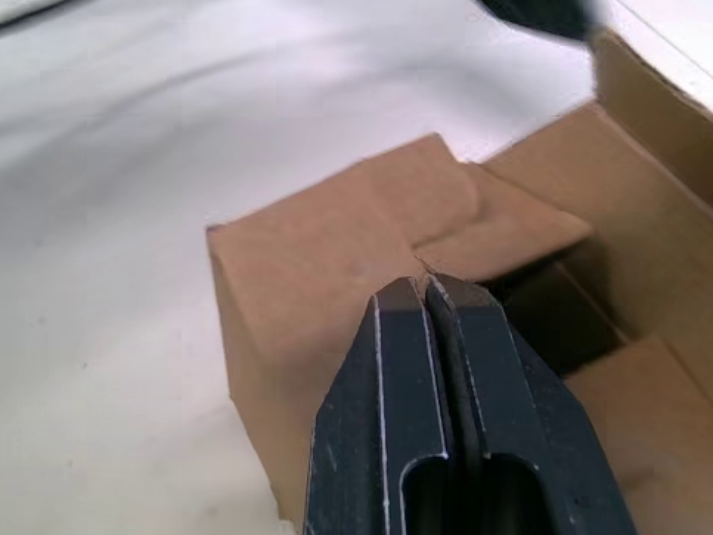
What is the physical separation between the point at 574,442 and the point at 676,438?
0.038 meters

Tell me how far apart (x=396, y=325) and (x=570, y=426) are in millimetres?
25

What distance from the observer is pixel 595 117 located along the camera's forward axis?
10.8 centimetres

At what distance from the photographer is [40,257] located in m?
0.193

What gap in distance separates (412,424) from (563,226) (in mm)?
70

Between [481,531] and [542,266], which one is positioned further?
[542,266]

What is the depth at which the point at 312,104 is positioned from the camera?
0.249m

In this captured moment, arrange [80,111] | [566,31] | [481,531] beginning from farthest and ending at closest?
1. [80,111]
2. [566,31]
3. [481,531]

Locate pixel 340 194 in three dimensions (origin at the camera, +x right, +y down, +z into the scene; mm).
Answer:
(-3, -15, 122)

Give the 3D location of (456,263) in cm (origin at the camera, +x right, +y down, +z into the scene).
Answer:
(1.9, -0.1, 11.1)

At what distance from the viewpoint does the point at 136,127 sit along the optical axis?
0.767ft

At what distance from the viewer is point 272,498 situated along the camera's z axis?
0.146 metres

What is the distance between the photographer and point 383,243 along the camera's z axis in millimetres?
114

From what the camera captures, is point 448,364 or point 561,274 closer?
point 448,364

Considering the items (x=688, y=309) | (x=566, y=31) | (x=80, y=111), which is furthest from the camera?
(x=80, y=111)

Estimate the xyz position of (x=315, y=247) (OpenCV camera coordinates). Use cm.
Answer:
(-0.8, -0.4, 11.5)

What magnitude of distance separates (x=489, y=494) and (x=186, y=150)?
19.8cm

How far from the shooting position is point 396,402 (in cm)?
6.4

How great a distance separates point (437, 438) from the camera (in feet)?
0.199

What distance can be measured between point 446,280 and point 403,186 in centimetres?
3.1

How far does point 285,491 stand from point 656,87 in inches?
4.21

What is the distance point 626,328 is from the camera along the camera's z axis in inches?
4.23

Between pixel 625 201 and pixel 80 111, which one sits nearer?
pixel 625 201
